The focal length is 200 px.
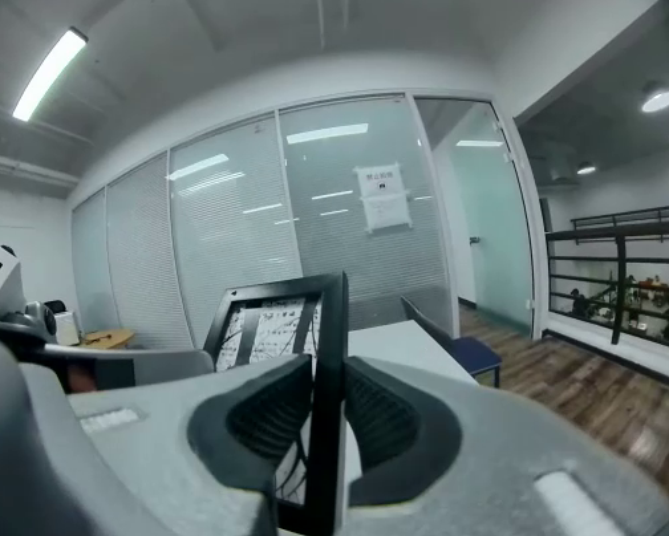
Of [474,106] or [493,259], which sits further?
[493,259]

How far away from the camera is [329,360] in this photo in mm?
115

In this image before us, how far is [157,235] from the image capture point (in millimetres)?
1506

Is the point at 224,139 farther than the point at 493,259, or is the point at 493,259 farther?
the point at 493,259

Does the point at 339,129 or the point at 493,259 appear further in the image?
the point at 493,259

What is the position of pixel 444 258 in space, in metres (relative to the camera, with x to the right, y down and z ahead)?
(0.869, -0.072, 1.491)

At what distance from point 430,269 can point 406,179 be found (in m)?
0.731

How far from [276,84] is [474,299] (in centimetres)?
353.4

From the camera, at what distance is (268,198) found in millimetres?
1465

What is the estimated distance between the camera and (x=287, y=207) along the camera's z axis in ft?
4.817

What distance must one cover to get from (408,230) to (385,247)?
22.3 cm

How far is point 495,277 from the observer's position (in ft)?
6.793

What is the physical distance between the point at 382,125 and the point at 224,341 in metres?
1.837

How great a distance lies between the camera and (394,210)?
1464 mm

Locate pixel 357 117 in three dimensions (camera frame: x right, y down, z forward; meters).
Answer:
(0.206, -1.243, 1.407)

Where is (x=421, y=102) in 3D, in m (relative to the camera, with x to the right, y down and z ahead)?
(0.821, -1.500, 1.431)

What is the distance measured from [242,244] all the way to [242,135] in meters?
0.962

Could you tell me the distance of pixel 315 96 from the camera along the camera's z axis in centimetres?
139.2

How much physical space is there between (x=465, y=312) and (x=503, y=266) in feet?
3.450

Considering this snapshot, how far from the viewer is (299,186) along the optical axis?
4.788ft

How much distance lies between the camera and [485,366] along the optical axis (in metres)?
0.906
